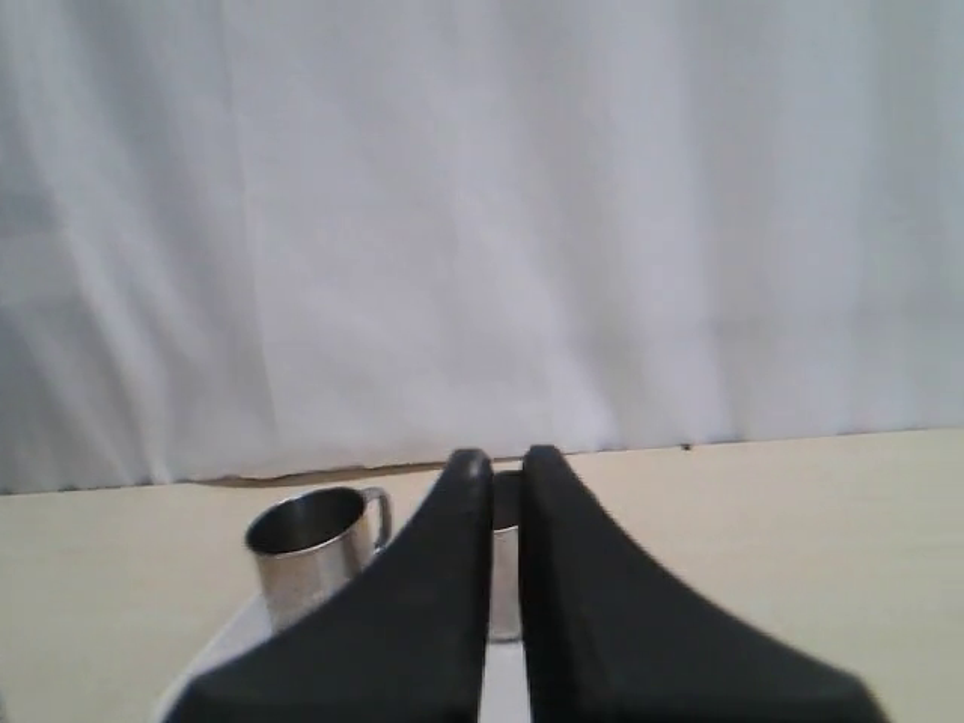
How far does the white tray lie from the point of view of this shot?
436 millimetres.

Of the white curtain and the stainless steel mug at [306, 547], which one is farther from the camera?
The white curtain.

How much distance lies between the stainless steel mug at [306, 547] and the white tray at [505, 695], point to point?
185 millimetres.

